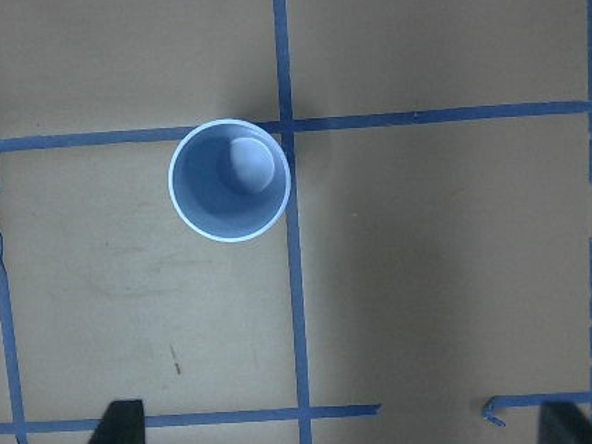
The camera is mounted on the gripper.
**Question:** What's the depth of pixel 96,206 in this frame?
**Answer:** 20.4 in

**Question:** Would you say pixel 144,45 sits under 10 in away from the camera?
**Answer:** Nope

**Question:** Tell me the distance between the camera and pixel 231,177.
**Answer:** 20.1 in

